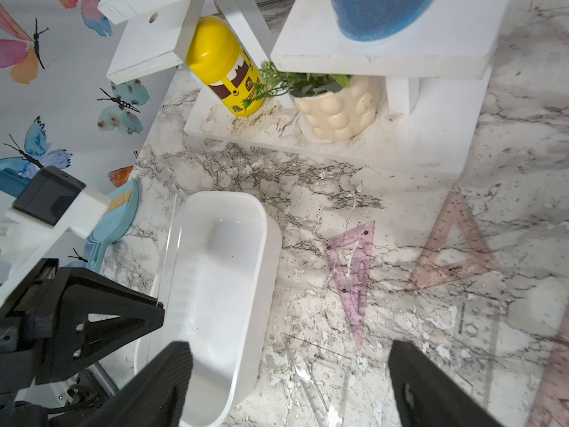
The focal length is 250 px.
- Are the gripper and the cream plant pot at <338, 113> aligned to within 5 cm? Yes or no?
- No.
